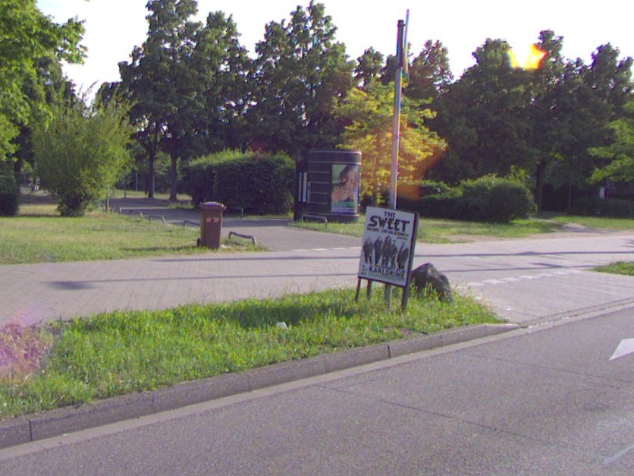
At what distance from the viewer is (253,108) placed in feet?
167

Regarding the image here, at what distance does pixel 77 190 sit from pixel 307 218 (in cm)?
868

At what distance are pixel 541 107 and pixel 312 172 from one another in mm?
35201

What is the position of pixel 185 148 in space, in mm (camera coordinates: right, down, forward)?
(-8033, -5273, 45663)

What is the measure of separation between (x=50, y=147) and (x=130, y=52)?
2129 cm

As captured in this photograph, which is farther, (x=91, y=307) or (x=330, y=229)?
(x=330, y=229)

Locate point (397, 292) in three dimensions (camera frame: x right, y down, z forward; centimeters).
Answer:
(99, 68, 1034)

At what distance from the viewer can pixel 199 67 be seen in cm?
4564

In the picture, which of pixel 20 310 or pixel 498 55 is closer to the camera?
pixel 20 310

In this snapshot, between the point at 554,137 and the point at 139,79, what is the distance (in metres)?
29.6

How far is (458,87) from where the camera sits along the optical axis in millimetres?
56226

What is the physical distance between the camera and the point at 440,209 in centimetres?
4187

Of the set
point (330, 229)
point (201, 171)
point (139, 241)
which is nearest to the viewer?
point (139, 241)

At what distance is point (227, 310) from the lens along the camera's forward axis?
26.4 ft

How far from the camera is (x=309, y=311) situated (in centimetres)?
857

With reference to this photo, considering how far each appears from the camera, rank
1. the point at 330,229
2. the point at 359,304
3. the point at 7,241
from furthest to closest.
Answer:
the point at 330,229
the point at 7,241
the point at 359,304

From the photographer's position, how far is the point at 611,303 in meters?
12.2

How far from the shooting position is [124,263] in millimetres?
11554

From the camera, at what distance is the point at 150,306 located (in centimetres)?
814

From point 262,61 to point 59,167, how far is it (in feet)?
103

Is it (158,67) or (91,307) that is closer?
(91,307)

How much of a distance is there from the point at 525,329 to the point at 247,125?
165ft

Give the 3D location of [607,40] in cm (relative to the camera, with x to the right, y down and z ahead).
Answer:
(2128, -1445, 6240)
